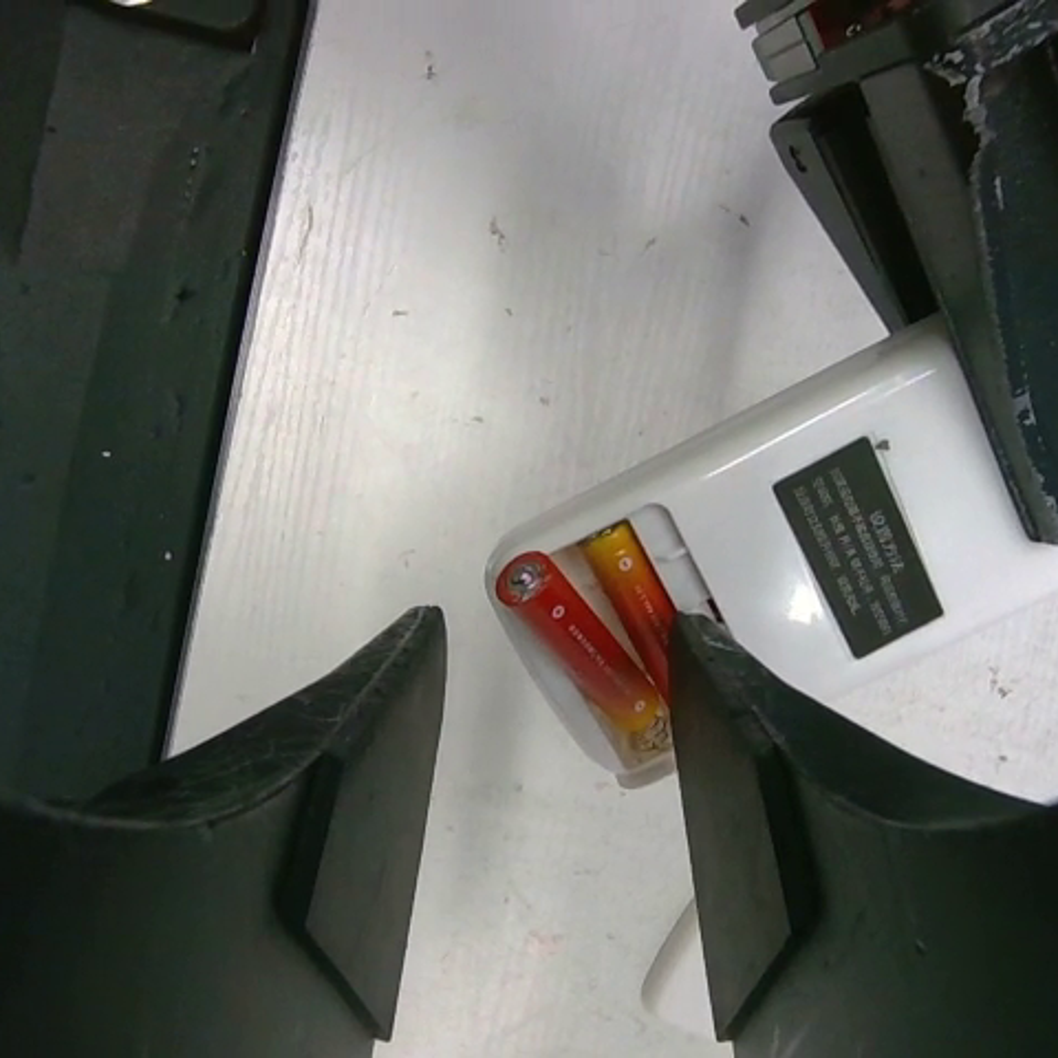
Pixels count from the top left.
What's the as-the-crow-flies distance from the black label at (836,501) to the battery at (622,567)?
37 millimeters

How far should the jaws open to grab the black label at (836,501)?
Approximately 18 millimeters.

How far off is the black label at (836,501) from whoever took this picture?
The camera is 145 millimeters from the black label at (836,501).

